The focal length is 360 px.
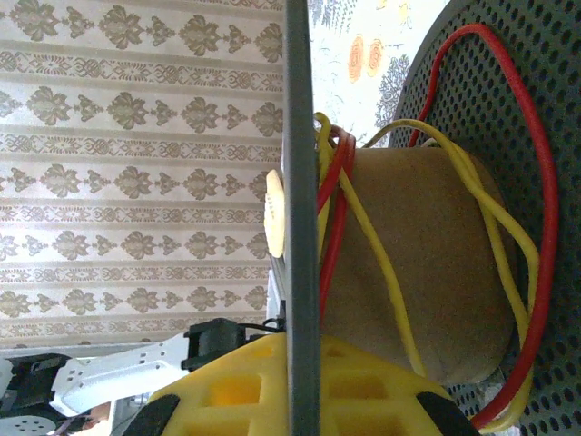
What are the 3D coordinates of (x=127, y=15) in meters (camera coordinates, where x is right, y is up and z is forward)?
(-0.289, 0.352, 0.612)

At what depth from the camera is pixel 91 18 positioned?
23.80 inches

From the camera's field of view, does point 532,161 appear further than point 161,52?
No

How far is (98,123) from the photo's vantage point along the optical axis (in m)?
0.667

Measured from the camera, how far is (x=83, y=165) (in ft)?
2.266

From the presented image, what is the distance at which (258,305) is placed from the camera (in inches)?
34.68

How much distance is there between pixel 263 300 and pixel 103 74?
1.936ft

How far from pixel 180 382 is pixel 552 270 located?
10.6cm

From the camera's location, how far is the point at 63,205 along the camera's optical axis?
2.337 ft

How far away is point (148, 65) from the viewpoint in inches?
25.46

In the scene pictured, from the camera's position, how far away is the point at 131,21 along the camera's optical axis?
0.616m

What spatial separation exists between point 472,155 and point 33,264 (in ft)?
2.881

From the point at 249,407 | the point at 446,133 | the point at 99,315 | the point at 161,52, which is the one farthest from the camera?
the point at 99,315

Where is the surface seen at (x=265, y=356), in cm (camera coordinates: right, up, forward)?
(-0.6, -3.1, 7.8)

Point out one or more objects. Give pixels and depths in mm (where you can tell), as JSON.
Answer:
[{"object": "yellow wire", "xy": [386, 273]}, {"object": "brown core", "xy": [427, 273], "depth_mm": 121}]

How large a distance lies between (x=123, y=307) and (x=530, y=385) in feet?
2.836

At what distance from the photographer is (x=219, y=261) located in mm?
818

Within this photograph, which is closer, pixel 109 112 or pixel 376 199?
pixel 376 199
